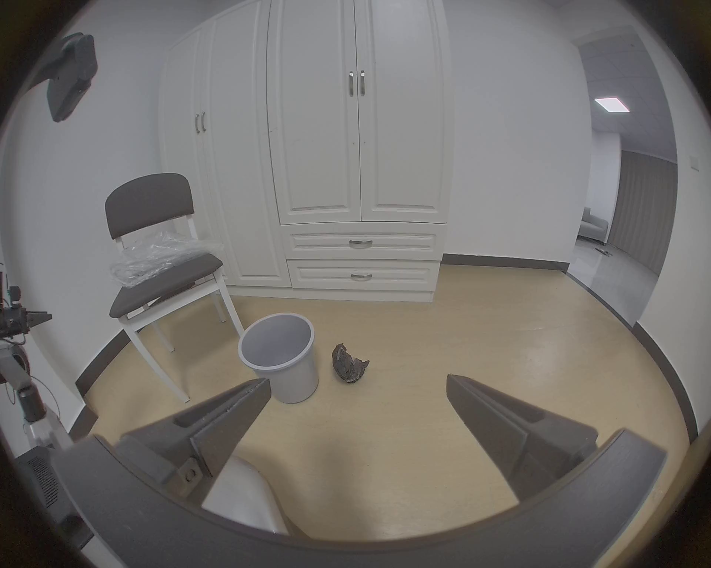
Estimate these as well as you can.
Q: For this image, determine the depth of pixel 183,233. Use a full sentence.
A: Pixel 183,233 sits 94.1 cm from the camera.
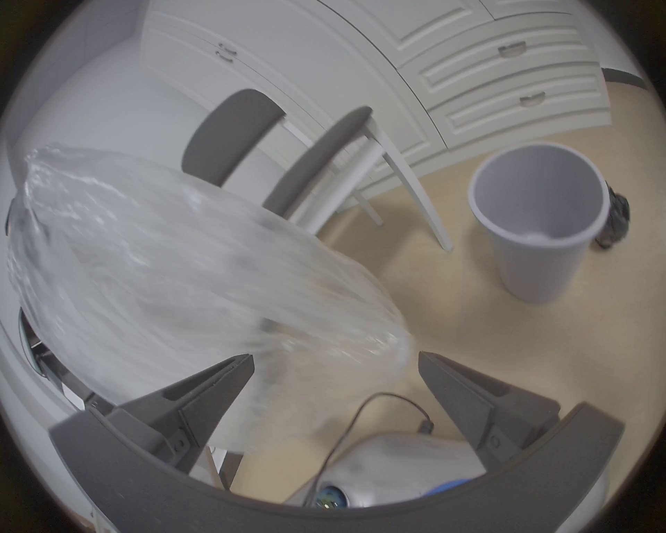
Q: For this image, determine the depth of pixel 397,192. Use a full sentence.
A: Pixel 397,192 sits 84.4 cm from the camera.
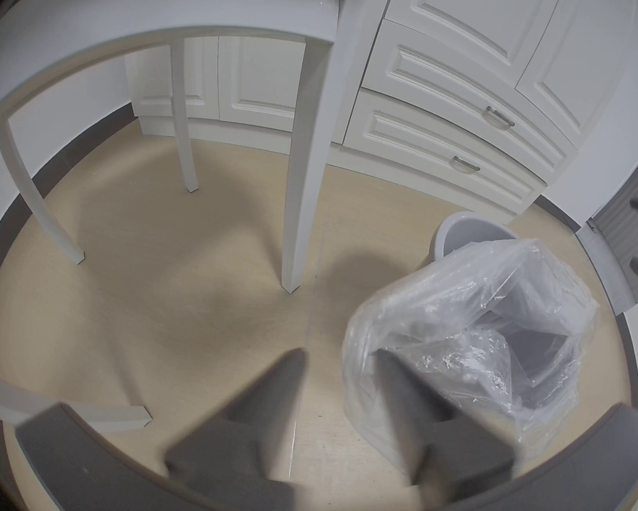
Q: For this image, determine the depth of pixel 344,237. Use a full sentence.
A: Pixel 344,237 sits 46.8 cm from the camera.
